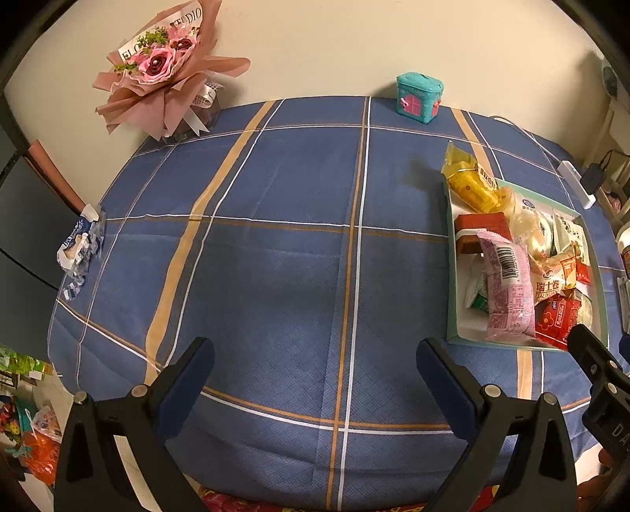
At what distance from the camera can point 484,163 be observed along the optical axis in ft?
1.01

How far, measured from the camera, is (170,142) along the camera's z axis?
47.3 cm

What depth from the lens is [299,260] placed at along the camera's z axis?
0.889 ft

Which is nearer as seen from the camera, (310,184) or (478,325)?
(478,325)

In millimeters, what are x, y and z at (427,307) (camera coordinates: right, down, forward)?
(116, 38, 228)

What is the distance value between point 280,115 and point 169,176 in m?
0.26

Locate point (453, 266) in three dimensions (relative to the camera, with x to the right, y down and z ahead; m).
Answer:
(0.143, -0.004, 0.219)

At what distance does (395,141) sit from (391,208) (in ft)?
0.50

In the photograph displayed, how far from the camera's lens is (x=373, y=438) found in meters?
0.18

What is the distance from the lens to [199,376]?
87mm

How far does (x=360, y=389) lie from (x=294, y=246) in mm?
171

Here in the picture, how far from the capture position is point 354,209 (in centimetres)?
29.3

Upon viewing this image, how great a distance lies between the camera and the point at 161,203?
36.2 cm

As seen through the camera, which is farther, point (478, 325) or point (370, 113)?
point (370, 113)

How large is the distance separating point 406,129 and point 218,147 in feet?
1.19

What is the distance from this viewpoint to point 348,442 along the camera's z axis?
0.591 feet

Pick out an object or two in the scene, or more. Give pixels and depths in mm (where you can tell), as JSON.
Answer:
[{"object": "crumpled blue-white wrapper", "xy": [81, 248]}, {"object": "pink pack", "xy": [508, 292], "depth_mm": 159}, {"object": "teal toy house", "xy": [419, 95], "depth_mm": 324}, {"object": "box", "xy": [453, 276], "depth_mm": 217}, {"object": "pink bouquet", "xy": [165, 67]}]

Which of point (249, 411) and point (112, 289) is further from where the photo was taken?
point (112, 289)
